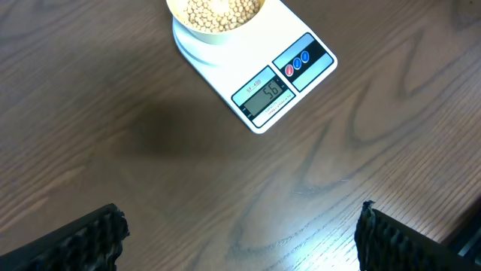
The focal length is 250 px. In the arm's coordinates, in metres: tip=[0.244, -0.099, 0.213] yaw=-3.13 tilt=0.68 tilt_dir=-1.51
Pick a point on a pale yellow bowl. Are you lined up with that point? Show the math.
Pale yellow bowl: pixel (218, 38)
Where the gripper would land if it went straight down: (248, 200)
Error right in the image ≈ -0.035 m
Error up in the image ≈ 0.181 m
Image right, in the arm's axes = (cos(yaw), sin(yaw)) = (cos(-3.13), sin(-3.13)) = (-1.000, -0.012)
Image up, in the arm's axes = (-sin(yaw), cos(yaw)) = (0.012, -1.000)
Move = error right · image right + error up · image up = -0.035 · (-1.000, -0.012) + 0.181 · (0.012, -1.000) = (0.037, -0.181) m
Goal = tip + move = (0.244, -0.099) + (0.037, -0.181) = (0.281, -0.280) m
Length of the move = √(0.037² + (-0.181)²) = 0.185 m
Lined up (within 0.02 m)? 0.185 ≥ 0.02, so no
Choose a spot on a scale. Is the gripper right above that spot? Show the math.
Scale: pixel (263, 68)
Where the gripper would land if it went straight down: (248, 200)
Error right in the image ≈ 0.019 m
Error up in the image ≈ 0.168 m
Image right, in the arm's axes = (cos(yaw), sin(yaw)) = (cos(-3.13), sin(-3.13)) = (-1.000, -0.012)
Image up, in the arm's axes = (-sin(yaw), cos(yaw)) = (0.012, -1.000)
Move = error right · image right + error up · image up = 0.019 · (-1.000, -0.012) + 0.168 · (0.012, -1.000) = (-0.017, -0.168) m
Goal = tip + move = (0.244, -0.099) + (-0.017, -0.168) = (0.227, -0.267) m
Length of the move = √((-0.017)² + (-0.168)²) = 0.169 m
Lined up (within 0.02 m)? 0.169 ≥ 0.02, so no
